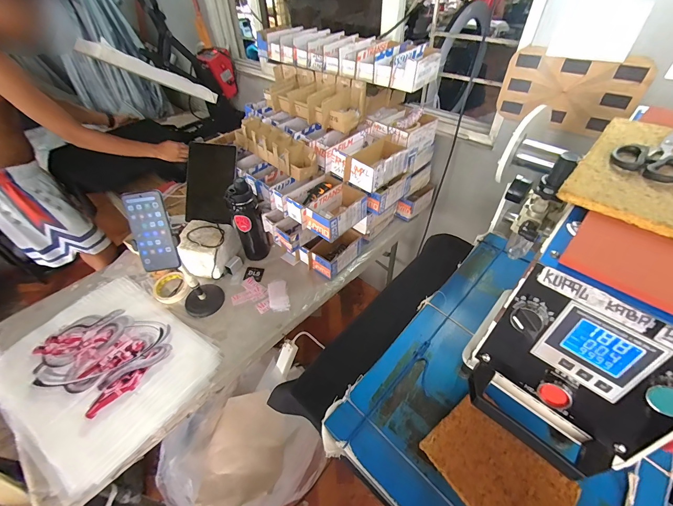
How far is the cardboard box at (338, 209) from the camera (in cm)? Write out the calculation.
Endpoints: (310, 231), (363, 192)
Actual span ≈ 17.8 cm
Span in pixels = √((363 - 310)² + (231 - 192)²) = 66 px
Focal length ≈ 310 px
Depth = focal length × actual span / span in pixels = 310 × 17.8 / 66 = 83.6 cm
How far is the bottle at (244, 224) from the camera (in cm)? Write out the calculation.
Endpoints: (235, 178), (258, 261)
Actual span ≈ 25.8 cm
Span in pixels = √((258 - 235)² + (261 - 178)²) = 86 px
Depth = focal length × actual span / span in pixels = 310 × 25.8 / 86 = 93.0 cm
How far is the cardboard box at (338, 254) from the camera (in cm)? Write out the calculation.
Endpoints: (313, 269), (358, 232)
Actual span ≈ 18.3 cm
Span in pixels = √((358 - 313)² + (269 - 232)²) = 58 px
Depth = focal length × actual span / span in pixels = 310 × 18.3 / 58 = 97.8 cm
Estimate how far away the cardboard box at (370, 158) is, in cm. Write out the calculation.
Endpoints: (338, 144), (402, 174)
Actual span ≈ 20.7 cm
Span in pixels = √((402 - 338)² + (174 - 144)²) = 71 px
Depth = focal length × actual span / span in pixels = 310 × 20.7 / 71 = 90.4 cm
